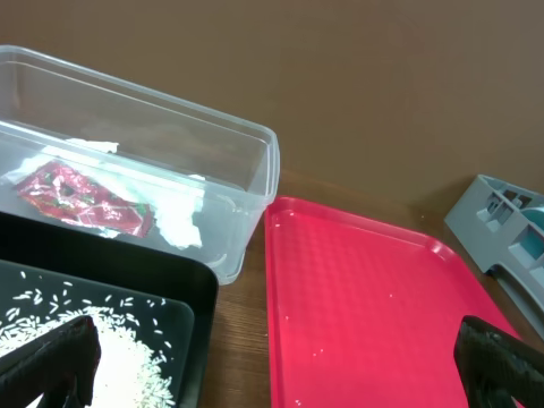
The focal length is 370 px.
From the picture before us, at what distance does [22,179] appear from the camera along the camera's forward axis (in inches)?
11.83

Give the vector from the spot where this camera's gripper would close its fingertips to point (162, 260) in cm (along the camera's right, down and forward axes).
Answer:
(-8.9, 1.1, 20.2)

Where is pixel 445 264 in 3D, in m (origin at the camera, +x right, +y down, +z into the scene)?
(0.252, 0.088, 0.525)

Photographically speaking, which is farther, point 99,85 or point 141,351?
point 99,85

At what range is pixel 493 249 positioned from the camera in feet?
1.77

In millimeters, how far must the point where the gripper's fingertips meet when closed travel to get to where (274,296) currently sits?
268

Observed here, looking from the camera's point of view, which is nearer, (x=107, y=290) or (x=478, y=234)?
(x=107, y=290)

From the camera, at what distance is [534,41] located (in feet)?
1.74

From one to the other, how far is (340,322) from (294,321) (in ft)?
0.16

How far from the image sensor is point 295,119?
588 mm

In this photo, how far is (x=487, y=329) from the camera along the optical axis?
0.08m

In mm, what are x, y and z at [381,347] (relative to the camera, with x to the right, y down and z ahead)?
(104, 136, 345)

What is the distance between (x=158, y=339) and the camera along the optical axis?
0.911ft

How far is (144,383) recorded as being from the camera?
0.803ft

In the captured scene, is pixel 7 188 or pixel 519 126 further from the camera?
pixel 519 126

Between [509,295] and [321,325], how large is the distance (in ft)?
1.07

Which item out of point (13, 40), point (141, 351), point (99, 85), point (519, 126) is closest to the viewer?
point (141, 351)

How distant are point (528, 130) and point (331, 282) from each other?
1.530 ft

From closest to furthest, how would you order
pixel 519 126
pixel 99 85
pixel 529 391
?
pixel 529 391 → pixel 99 85 → pixel 519 126

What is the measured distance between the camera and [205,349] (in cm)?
25.4

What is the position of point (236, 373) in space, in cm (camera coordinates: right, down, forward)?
(-2.7, 12.8, 27.7)

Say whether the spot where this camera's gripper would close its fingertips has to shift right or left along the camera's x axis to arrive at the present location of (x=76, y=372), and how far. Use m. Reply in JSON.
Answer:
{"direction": "left", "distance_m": 0.047}

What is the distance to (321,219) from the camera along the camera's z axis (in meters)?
0.52

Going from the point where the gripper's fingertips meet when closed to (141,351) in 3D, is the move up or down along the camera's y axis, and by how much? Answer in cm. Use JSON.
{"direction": "down", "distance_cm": 7.2}

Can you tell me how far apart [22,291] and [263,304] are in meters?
0.19

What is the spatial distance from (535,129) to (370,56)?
319 millimetres

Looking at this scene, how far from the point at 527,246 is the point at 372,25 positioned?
376 millimetres
